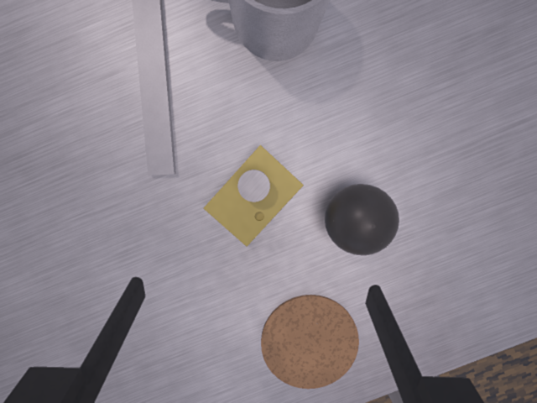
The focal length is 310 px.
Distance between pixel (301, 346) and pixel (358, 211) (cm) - 14.5 centimeters
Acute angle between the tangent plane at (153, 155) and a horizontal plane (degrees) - 0°
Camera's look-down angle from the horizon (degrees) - 83°
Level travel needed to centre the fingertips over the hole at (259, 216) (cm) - 1.8 centimeters
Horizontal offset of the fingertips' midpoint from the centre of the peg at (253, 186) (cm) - 4.5 centimeters
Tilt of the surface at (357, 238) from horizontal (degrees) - 30°
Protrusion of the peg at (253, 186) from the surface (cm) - 1.8 centimeters
